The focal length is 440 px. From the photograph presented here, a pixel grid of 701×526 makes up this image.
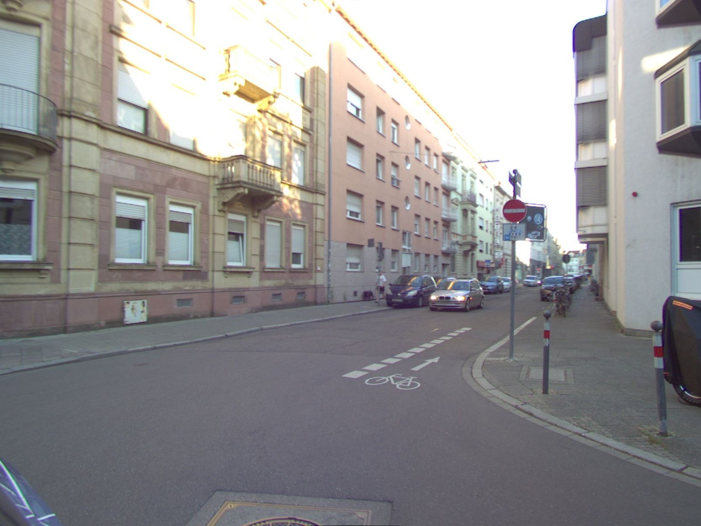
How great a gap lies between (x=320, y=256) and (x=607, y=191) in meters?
12.9

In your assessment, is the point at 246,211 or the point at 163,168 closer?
the point at 163,168

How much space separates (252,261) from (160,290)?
391 cm

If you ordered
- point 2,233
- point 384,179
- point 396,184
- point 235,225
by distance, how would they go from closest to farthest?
1. point 2,233
2. point 235,225
3. point 384,179
4. point 396,184

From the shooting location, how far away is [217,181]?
14.7 m

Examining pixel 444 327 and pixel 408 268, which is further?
pixel 408 268

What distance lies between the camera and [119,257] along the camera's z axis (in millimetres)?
12111

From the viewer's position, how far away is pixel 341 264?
22048 mm

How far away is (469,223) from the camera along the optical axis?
139 ft

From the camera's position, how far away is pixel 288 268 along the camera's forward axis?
18.4 m

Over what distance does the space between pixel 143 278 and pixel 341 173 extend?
1211 cm

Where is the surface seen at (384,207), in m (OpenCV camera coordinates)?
(2.11, -3.31, 26.78)

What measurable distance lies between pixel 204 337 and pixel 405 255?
20146 mm

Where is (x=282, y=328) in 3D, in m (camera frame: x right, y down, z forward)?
(-2.11, 1.97, 13.60)

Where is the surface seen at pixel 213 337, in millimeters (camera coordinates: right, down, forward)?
(-3520, 1848, 11281)

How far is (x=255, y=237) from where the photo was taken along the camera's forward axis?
16.3 m

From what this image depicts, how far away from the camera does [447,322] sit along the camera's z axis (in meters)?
15.2

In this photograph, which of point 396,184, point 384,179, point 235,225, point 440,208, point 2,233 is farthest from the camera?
point 440,208

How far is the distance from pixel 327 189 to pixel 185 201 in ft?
27.8

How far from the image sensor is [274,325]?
1355 centimetres

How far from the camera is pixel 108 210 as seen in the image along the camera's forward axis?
456 inches

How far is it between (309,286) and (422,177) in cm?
1677

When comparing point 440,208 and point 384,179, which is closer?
point 384,179
